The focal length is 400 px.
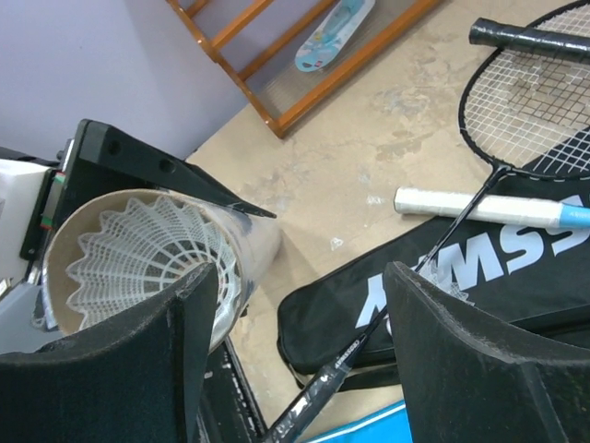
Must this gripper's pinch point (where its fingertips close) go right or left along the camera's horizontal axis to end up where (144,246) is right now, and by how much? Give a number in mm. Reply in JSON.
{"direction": "left", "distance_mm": 61}

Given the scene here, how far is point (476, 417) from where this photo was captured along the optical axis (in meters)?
0.070

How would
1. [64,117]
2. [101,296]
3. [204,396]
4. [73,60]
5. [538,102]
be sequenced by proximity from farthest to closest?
1. [64,117]
2. [73,60]
3. [204,396]
4. [538,102]
5. [101,296]

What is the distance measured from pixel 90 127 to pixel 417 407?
19.6cm

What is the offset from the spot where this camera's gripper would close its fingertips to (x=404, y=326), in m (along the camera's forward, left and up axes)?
(-0.030, -0.031, -0.014)

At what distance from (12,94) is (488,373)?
712 mm

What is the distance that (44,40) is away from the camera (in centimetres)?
55.8

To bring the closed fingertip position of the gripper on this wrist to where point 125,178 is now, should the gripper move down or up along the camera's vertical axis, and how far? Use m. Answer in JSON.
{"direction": "up", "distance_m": 0.043}

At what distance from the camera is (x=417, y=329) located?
106mm

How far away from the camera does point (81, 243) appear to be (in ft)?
0.484

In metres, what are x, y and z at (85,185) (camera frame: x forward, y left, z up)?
(0.216, 0.112, 0.019)

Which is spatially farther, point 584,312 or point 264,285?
point 264,285

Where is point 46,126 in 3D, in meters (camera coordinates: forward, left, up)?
(0.633, 0.388, 0.147)

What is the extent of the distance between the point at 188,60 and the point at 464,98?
0.437 meters

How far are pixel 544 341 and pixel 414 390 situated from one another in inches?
1.70

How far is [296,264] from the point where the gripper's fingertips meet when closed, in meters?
0.355

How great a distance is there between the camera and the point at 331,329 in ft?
1.394

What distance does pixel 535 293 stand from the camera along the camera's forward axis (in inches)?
13.70

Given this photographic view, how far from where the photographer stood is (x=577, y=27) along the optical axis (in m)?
0.449

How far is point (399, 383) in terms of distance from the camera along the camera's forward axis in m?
0.379

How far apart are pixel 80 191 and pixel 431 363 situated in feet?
0.643

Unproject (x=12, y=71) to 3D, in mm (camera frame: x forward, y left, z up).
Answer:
(566, 394, 209)

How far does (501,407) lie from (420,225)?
390 millimetres

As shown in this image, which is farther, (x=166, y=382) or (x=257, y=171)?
(x=257, y=171)

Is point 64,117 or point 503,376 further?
point 64,117

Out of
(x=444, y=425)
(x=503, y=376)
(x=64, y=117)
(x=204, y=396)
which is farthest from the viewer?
(x=64, y=117)

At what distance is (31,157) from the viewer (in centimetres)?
26.4
